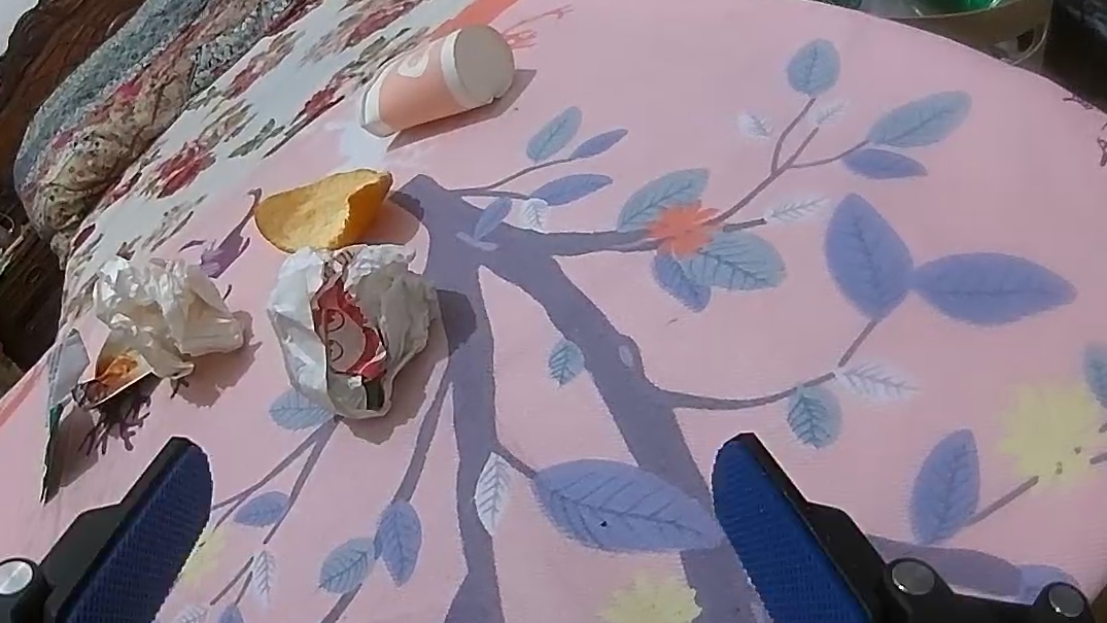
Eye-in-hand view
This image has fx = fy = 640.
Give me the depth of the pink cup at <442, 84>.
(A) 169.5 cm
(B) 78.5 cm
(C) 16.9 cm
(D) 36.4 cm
D
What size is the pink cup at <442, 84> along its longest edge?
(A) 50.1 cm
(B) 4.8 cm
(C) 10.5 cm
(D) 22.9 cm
C
